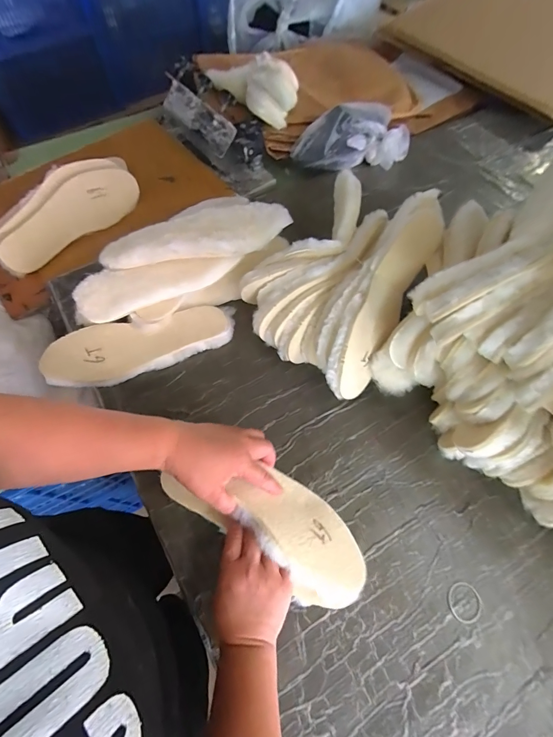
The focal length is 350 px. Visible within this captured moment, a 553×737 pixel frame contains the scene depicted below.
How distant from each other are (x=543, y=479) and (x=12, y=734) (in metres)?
0.513

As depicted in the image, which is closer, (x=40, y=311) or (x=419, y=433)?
(x=419, y=433)

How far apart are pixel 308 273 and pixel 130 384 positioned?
32.0cm

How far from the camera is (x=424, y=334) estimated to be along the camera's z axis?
0.452 metres

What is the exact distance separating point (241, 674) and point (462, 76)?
1.292 m

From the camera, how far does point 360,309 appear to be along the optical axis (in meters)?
0.475

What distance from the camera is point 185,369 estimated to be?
55.8 centimetres

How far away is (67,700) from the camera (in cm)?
17.7

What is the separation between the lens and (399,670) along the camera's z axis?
1.320 feet

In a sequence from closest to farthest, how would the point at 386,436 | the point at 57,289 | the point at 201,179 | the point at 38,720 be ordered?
1. the point at 38,720
2. the point at 386,436
3. the point at 57,289
4. the point at 201,179

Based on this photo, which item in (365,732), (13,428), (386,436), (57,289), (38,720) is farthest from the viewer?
(57,289)

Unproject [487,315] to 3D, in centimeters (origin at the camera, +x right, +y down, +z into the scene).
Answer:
(22.0, -5.6, 36.5)

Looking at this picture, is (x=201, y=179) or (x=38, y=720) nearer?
(x=38, y=720)

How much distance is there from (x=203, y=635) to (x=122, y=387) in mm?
346

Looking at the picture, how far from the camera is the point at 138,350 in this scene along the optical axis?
536 millimetres

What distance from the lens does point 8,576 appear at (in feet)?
0.650

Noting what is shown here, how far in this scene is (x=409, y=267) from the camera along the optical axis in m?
0.502

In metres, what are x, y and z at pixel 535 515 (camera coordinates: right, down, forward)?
(0.322, 0.183, 0.435)

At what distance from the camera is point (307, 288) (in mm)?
520

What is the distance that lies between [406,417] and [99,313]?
49.5cm

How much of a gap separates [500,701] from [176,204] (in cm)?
92.1

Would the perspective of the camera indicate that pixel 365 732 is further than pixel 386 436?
No

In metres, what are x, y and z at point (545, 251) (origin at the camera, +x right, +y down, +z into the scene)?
(0.270, -0.117, 0.351)
